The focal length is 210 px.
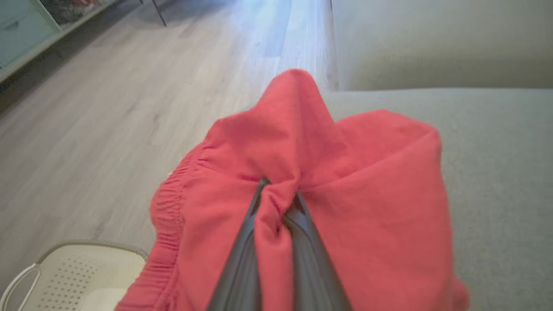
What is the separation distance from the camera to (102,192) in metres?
0.725

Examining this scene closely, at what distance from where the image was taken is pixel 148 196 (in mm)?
692

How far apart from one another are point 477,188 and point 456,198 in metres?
0.022

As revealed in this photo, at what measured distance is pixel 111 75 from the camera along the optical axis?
1207mm

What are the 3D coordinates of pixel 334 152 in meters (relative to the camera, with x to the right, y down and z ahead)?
(0.031, -0.007, 0.115)

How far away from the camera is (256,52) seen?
1156mm

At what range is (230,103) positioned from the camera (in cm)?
92.4

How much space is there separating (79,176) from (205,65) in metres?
0.781

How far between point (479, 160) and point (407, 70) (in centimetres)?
28.7

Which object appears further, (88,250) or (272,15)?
(272,15)

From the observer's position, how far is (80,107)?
1.056m

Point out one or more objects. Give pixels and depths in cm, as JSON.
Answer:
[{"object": "perforated white basket", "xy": [74, 271], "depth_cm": 49.1}]

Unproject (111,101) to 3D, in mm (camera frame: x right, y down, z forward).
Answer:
(-837, -320, 1045)

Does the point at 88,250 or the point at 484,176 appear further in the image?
the point at 88,250

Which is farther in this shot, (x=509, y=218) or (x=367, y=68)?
(x=367, y=68)

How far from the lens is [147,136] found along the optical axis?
0.864m

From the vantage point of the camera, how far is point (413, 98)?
10.25 inches

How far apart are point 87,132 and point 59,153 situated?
139mm
